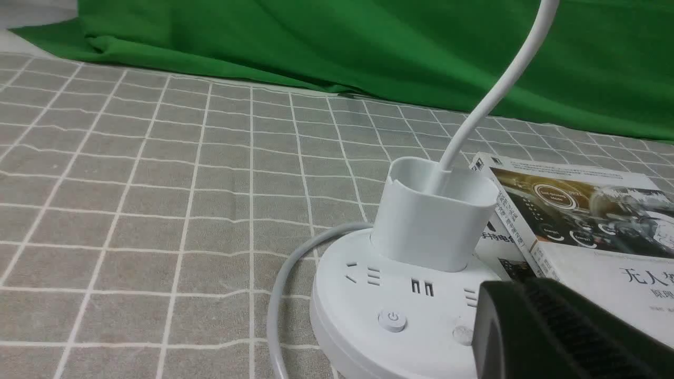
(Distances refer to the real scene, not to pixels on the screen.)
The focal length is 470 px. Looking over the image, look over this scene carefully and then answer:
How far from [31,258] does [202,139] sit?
20.1cm

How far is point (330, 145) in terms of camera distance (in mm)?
512

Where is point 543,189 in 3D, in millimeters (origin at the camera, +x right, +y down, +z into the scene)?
(186, -5, 435)

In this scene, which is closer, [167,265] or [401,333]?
[401,333]

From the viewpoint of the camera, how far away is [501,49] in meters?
0.646

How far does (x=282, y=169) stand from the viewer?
1.482 ft

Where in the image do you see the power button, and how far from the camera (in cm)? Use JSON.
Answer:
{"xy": [392, 320], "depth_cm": 27.1}

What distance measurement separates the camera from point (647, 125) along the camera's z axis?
72.1 centimetres

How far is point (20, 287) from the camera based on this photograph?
0.933ft

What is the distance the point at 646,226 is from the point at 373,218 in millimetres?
239

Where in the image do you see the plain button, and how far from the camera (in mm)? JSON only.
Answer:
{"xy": [463, 333], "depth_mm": 275}

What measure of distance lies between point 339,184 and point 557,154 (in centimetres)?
32.3

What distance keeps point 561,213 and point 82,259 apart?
1.205 ft

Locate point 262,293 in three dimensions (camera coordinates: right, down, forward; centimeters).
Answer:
(-5.0, 6.4, 31.0)

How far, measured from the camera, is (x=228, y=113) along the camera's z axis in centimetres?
52.9

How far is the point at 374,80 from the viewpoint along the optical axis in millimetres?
651

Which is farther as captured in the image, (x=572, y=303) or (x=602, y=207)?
(x=602, y=207)

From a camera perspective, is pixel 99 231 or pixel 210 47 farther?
pixel 210 47

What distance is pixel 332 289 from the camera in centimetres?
28.6
